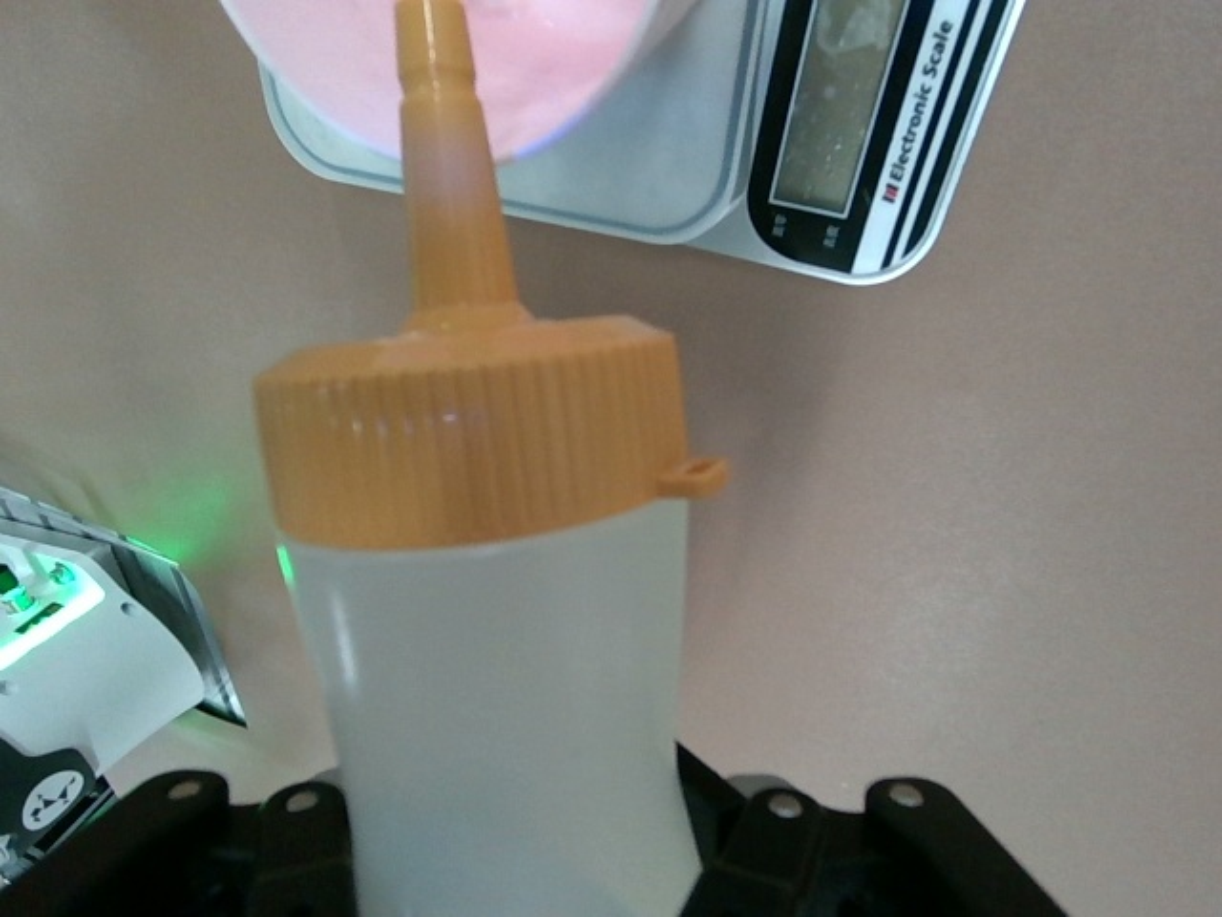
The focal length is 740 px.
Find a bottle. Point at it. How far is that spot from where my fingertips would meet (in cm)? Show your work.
Where the fingertips would meet: pixel (567, 730), depth ≈ 16.4 cm
Bottle: pixel (493, 631), depth ≈ 7.8 cm
Forward = object depth − fingertip depth = 7.8 − 16.4 = -8.6 cm
Right of the fingertips ≈ -0.2 cm
Down from the fingertips ≈ -4.2 cm
Total distance = √(forward² + right² + down²) = √((-8.6)² + (-0.2)² + (-4.2)²) = 9.6 cm
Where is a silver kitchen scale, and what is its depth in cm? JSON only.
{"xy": [867, 136], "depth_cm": 18.4}
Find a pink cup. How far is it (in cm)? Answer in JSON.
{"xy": [554, 58], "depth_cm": 16.7}
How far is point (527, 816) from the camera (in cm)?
8.3
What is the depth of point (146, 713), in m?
0.52
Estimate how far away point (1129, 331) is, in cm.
20.7
